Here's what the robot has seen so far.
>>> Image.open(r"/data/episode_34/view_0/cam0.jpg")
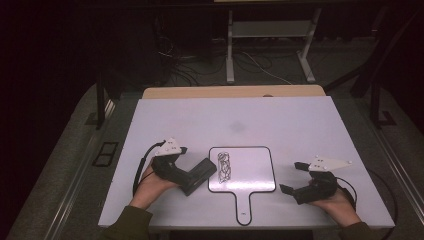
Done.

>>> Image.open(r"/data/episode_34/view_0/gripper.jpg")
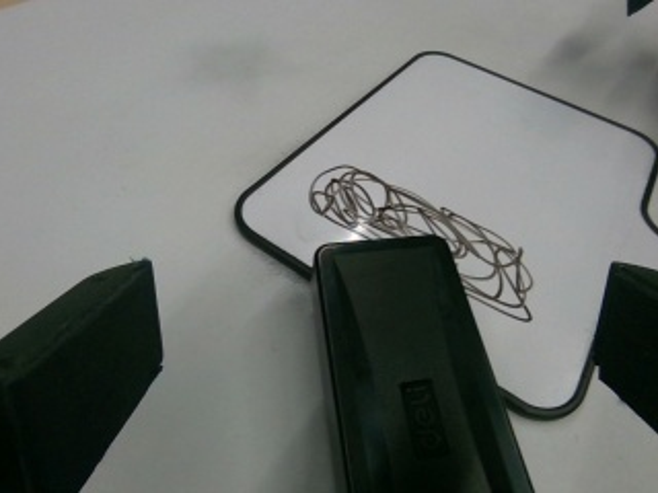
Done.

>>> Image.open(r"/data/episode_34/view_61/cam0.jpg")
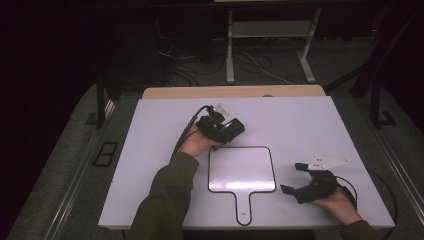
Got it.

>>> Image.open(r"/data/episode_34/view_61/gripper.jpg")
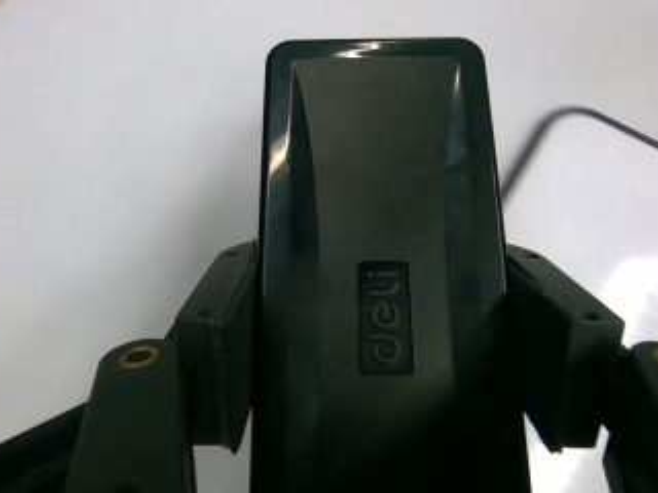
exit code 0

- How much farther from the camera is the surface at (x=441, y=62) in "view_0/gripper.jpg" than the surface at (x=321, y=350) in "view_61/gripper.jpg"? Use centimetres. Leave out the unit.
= 22.8
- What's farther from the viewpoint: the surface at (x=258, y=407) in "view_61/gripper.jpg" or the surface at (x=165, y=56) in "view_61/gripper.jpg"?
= surface at (x=165, y=56) in "view_61/gripper.jpg"
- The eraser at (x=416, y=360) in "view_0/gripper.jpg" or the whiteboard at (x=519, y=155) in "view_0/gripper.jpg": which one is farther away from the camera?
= whiteboard
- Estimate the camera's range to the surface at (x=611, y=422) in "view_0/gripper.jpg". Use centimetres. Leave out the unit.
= 15.8
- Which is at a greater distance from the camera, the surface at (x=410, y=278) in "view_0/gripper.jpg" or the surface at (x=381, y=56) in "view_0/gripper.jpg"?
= surface at (x=381, y=56) in "view_0/gripper.jpg"
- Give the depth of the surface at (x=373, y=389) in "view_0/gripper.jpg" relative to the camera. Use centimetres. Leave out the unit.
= 12.7
